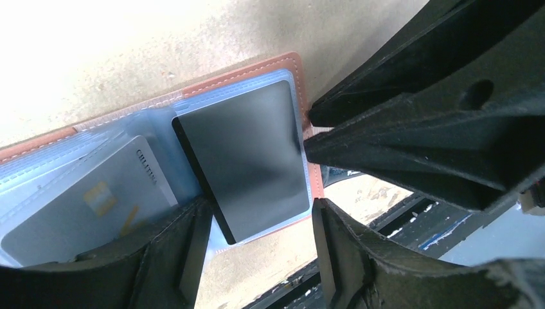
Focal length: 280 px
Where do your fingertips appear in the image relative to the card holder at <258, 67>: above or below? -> Below
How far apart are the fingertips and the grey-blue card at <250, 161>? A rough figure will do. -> Roughly 24 mm
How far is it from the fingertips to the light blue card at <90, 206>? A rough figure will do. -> Roughly 78 mm
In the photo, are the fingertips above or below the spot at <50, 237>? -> Above
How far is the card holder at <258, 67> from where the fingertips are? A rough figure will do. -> Roughly 68 mm
